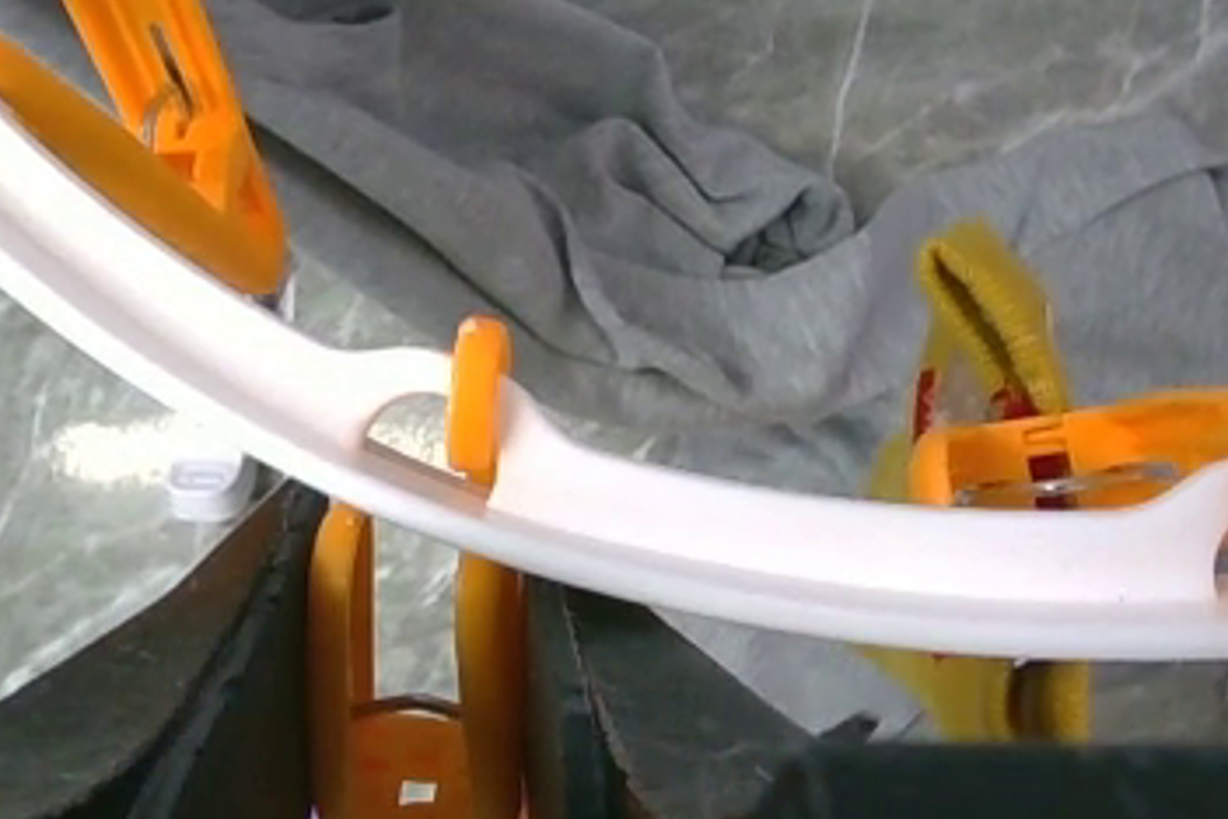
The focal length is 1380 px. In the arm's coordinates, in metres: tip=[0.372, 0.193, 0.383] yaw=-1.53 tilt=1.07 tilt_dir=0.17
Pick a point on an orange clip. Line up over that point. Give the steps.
Orange clip: at (418, 778)
Where the gripper would land: (421, 513)
Offset right in the image ≈ 0.006 m
Offset up in the image ≈ -0.025 m
Image right, in the arm's axes = (cos(yaw), sin(yaw)) = (cos(-1.53), sin(-1.53)) = (0.041, -0.999)
Image up, in the arm's axes = (-sin(yaw), cos(yaw)) = (0.999, 0.041)
Move = offset right · image right + offset up · image up = 0.006 · (0.041, -0.999) + (-0.025) · (0.999, 0.041) = (-0.025, -0.007) m
Target = tip + move = (0.372, 0.193) + (-0.025, -0.007) = (0.347, 0.186) m
Length of the move = √((-0.025)² + (-0.007)²) = 0.026 m
Already lined up (within 0.02 m)? 0.026 ≥ 0.02, so no
